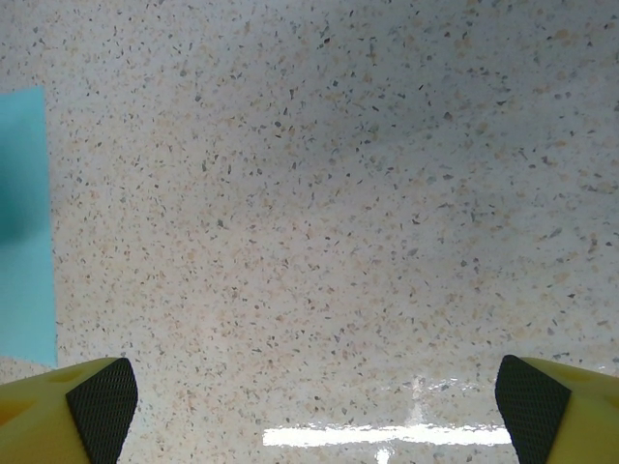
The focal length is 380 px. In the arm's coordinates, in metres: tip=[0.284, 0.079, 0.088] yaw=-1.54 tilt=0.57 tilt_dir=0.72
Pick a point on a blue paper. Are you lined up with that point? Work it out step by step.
Blue paper: pixel (26, 266)
Spot straight below the gripper: (385, 308)
Offset right in the image ≈ -0.254 m
Offset up in the image ≈ 0.010 m
Image right, in the arm's axes = (cos(yaw), sin(yaw)) = (cos(-1.54), sin(-1.54)) = (0.031, -1.000)
Image up, in the arm's axes = (-sin(yaw), cos(yaw)) = (1.000, 0.031)
Move = offset right * image right + offset up * image up = -0.254 * (0.031, -1.000) + 0.010 * (1.000, 0.031) = (0.002, 0.254) m
Goal = tip + move = (0.284, 0.079) + (0.002, 0.254) = (0.286, 0.333) m
Distance to move = sqrt(0.002^2 + 0.254^2) = 0.254 m
Lined up (within 0.02 m)? 0.254 >= 0.02, so no
